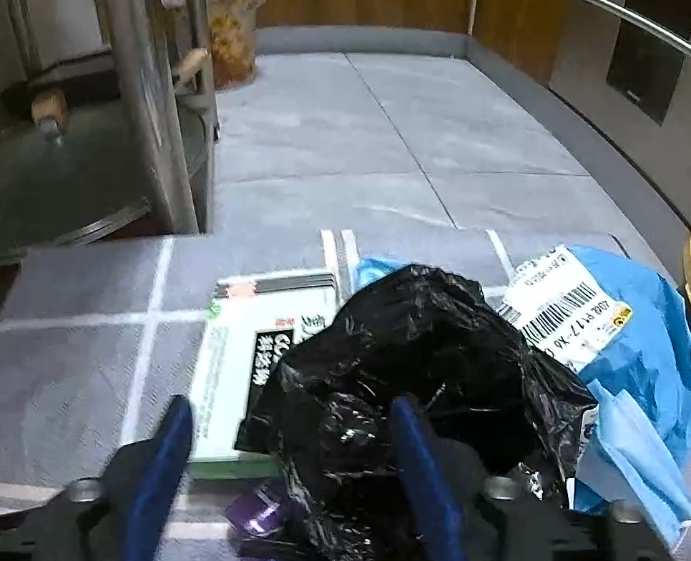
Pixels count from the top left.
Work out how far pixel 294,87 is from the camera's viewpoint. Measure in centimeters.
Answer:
108.9 cm
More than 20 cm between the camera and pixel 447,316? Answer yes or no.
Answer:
no
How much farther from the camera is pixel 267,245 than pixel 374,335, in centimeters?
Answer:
17.5 cm
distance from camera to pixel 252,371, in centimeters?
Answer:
19.6 cm
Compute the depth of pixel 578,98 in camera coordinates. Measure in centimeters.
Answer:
89.7 cm
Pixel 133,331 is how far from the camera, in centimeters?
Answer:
24.8 cm
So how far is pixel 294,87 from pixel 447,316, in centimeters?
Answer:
110.5 cm
